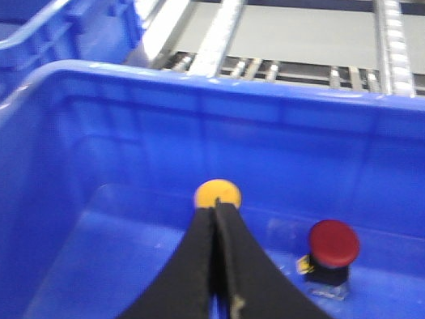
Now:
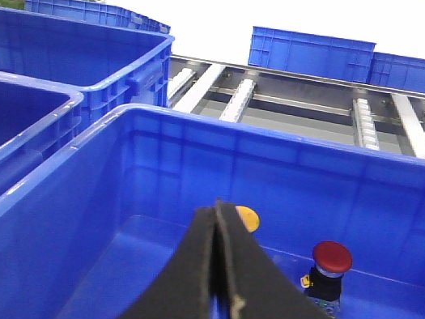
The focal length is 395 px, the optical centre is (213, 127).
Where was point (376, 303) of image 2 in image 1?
[395, 273]
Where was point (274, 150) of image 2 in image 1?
[249, 107]
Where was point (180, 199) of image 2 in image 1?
[149, 167]
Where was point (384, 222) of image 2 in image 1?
[404, 181]
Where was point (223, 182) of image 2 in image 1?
[194, 147]
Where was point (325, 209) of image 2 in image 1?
[326, 170]
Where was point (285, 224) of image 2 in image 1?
[278, 188]
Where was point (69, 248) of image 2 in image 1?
[5, 265]
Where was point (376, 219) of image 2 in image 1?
[394, 179]
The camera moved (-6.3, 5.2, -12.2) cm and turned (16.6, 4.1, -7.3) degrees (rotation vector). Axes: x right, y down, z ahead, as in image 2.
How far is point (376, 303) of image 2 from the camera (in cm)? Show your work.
In image 1: (395, 273)
Lens distortion: small
Corrected for the turn = (395, 273) rotated by (-16.6, -4.1, 7.3) degrees = (360, 441)
Shift in y = 441 − 303 = 138 px
Pixels from centre = 441 − 127 = 314 px
Depth = (focal length × move down − pixels from centre × move ahead) / shift = (395 × 5.2 − 314 × (-12.2)) / 138 = (2054 − (-3830.8)) / 138 = 5884.8 / 138 = 42.6 cm
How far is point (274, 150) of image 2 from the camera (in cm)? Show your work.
In image 1: (249, 107)
Lens distortion: small
Corrected for the turn = (249, 107) rotated by (-16.6, -4.1, 7.3) degrees = (216, 226)
Shift in y = 226 − 150 = 76 px
Pixels from centre = 226 − 127 = 99 px
Depth = (focal length × move down − pixels from centre × move ahead) / shift = (395 × 5.2 − 99 × (-12.2)) / 76 = (2054 − (-1207.8)) / 76 = 3261.8 / 76 = 42.9 cm
